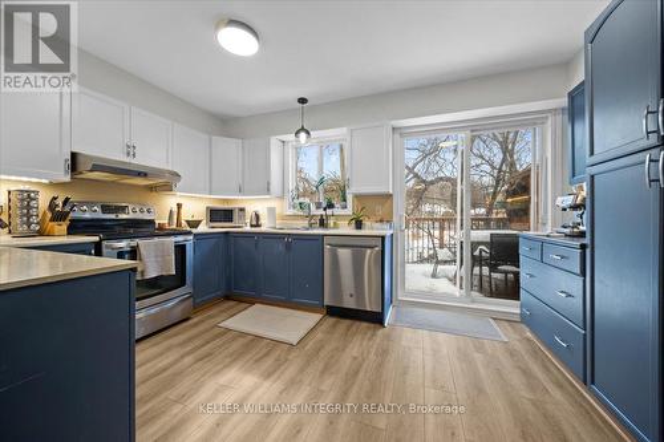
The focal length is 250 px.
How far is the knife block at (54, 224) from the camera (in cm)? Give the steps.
Endpoints: (41, 223), (69, 223)
True size ≈ 22.4 cm
Apparent size = 69 - 41 = 28 px
Distance = focal length · true size / apparent size = 250 · 22.4 / 28 = 200.0 cm
